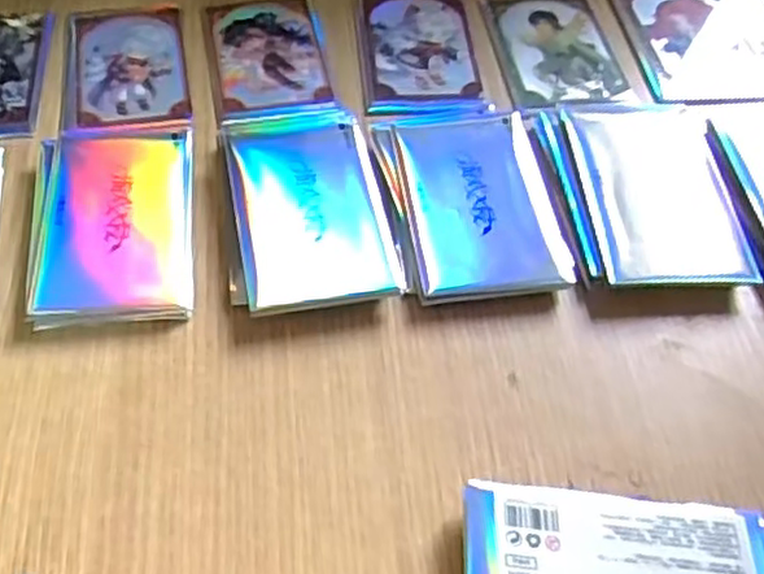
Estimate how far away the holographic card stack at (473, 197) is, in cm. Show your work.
Edge pixels: (446, 112), (503, 296)
Physical size ≈ 8.2 cm
Size in the image = √((503 - 446)² + (296 - 112)²) = 193 px
Focal length ≈ 820 px
Depth = focal length × physical size / size in the image = 820 × 8.2 / 193 = 34.8 cm
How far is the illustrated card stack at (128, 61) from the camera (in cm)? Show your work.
Edge pixels: (63, 90), (189, 90)
Physical size ≈ 6.3 cm
Size in the image = 189 - 63 = 126 px
Depth = focal length × physical size / size in the image = 820 × 6.3 / 126 = 41.0 cm
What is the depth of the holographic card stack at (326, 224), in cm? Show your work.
Edge pixels: (297, 109), (329, 306)
Physical size ≈ 8.5 cm
Size in the image = √((329 - 297)² + (306 - 109)²) = 200 px
Depth = focal length × physical size / size in the image = 820 × 8.5 / 200 = 34.9 cm
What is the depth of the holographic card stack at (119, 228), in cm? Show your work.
Edge pixels: (109, 131), (109, 321)
Physical size ≈ 7.9 cm
Size in the image = 321 - 131 = 190 px
Depth = focal length × physical size / size in the image = 820 × 7.9 / 190 = 34.1 cm
